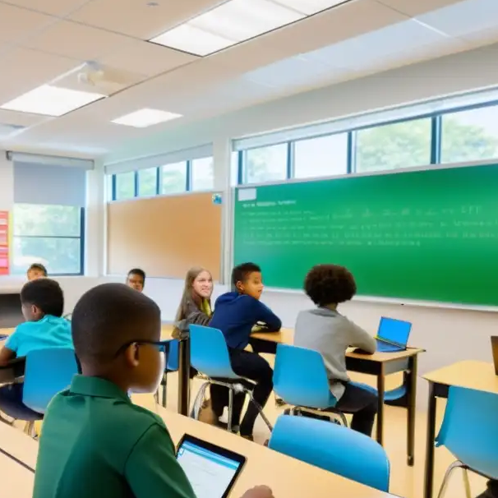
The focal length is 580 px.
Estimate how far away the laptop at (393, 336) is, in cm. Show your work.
Opposite edges: (375, 337), (409, 337)
True size ≈ 22.7 cm
Apparent size = 409 - 375 = 34 px
Depth = focal length · true size / apparent size = 580 · 22.7 / 34 = 387.2 cm
